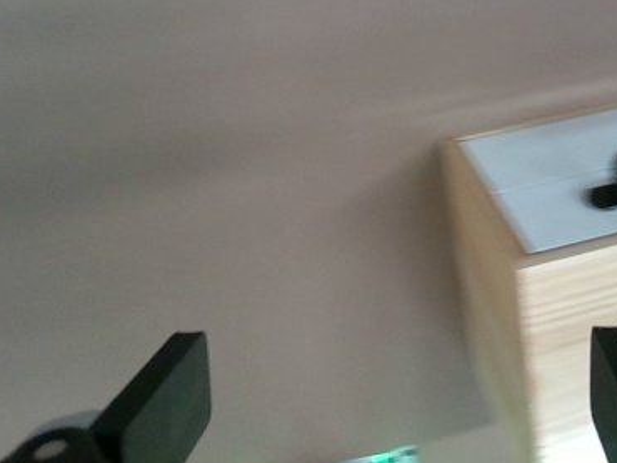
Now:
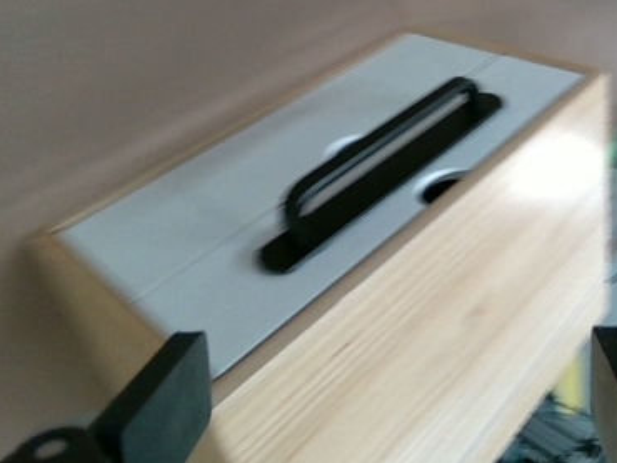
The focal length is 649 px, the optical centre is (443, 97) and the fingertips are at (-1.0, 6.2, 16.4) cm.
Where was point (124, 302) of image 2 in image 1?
[487, 192]
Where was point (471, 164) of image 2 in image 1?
out of view
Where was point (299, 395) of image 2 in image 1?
[585, 298]
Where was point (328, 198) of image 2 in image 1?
out of view
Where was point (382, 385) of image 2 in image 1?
out of view
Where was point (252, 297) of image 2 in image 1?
[574, 216]
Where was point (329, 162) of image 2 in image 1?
out of view
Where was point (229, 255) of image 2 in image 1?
[568, 187]
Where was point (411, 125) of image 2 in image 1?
out of view
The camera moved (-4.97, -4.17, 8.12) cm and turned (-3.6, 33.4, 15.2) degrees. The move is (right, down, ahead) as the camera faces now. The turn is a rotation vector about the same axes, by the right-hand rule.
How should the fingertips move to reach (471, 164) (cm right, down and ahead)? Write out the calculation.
In image 1: out of view, so can't triangulate
Depth ≈ 40.2 cm
Right of the camera = (x - centre x) · depth / focal length = (471 - 443) · 40.2 / 649 = 1.7 cm
Down from the camera = (y - centre y) · depth / focal length = (164 - 97) · 40.2 / 649 = 4.2 cm
From the fingertips = (right, down, depth) - fingertips = (1.7, 4.2, 40.2) - (-1.0, 6.2, 16.4) = (2.7, -2.0, 23.8) cm
Would the fingertips close on that exact spot? no
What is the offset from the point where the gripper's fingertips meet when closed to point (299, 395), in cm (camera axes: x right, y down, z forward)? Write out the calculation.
In image 1: (585, 298)
Lens distortion: small
Without the rotation = (585, 298) rotated by (3.6, -33.4, -15.2) degrees = (244, 265)
Shift in y = 265 - 395 = -130 px
Pixels from centre = 265 - 97 = 168 px
Depth = (focal length · move down - pixels from centre · move ahead) / shift = (649 · (-4.17) - 168 · 8.12) / (-130) = (-2706.33 - 1364.16) / (-130) = -4070.49 / (-130) = 31.3 cm
Right of the camera = (x - centre x) · depth / focal length = (299 - 443) · 31.3 / 649 = -6.9 cm
Down from the camera = (y - centre y) · depth / focal length = (395 - 97) · 31.3 / 649 = 14.4 cm
From the fingertips = (right, down, depth) - fingertips = (-6.9, 14.4, 31.3) - (-1.0, 6.2, 16.4) = (-5.9, 8.2, 14.9) cm
Would the fingertips close on that exact spot? no
